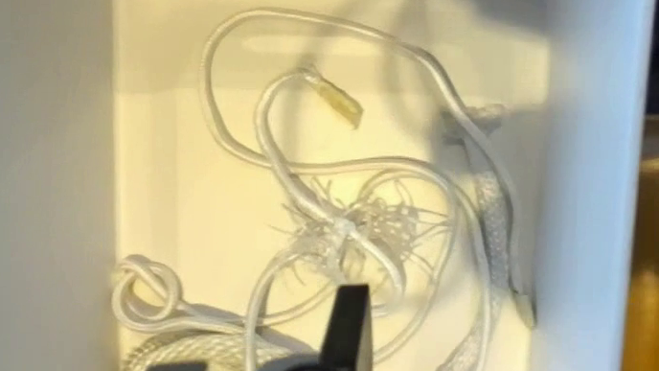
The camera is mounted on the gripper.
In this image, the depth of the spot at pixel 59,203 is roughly 405 millimetres.
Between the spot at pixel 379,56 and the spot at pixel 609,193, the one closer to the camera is the spot at pixel 609,193.
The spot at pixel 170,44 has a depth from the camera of 460 millimetres.
